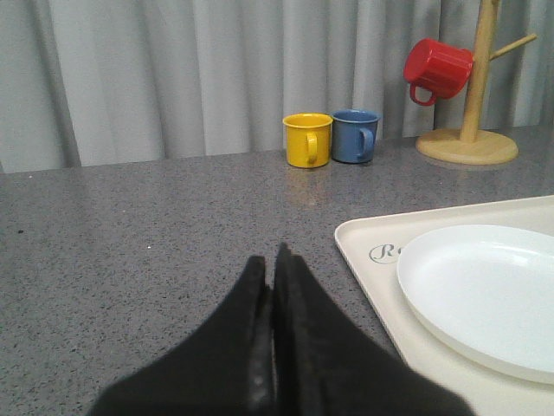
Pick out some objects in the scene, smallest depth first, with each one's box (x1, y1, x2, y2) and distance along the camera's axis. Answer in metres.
white plate: [397, 225, 554, 384]; 0.364 m
beige tray: [335, 195, 554, 416]; 0.439 m
red mug: [403, 38, 473, 106]; 0.603 m
yellow mug: [283, 113, 332, 168]; 0.621 m
blue mug: [332, 109, 381, 164]; 0.635 m
gray curtain: [0, 0, 554, 172]; 0.639 m
wooden mug tree: [416, 0, 537, 165]; 0.688 m

